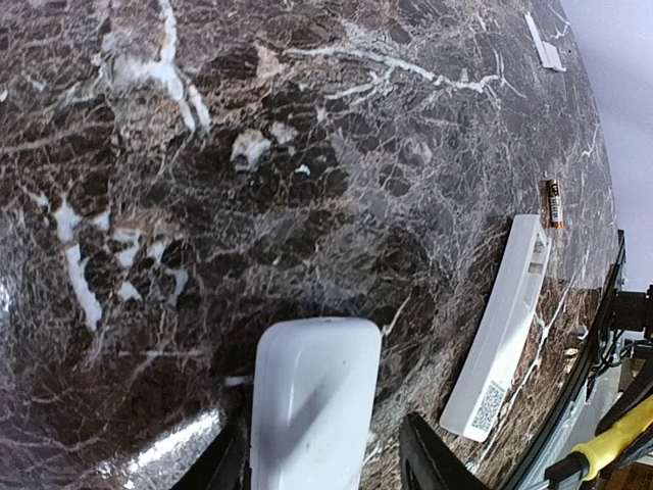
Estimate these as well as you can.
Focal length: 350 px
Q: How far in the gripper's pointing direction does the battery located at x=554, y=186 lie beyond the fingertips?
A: 0.192 m
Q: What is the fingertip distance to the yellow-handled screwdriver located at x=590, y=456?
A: 0.122 m
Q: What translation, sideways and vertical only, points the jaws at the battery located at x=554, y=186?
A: right: 0.202 m / up: 0.032 m
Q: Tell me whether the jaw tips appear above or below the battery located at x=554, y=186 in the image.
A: below
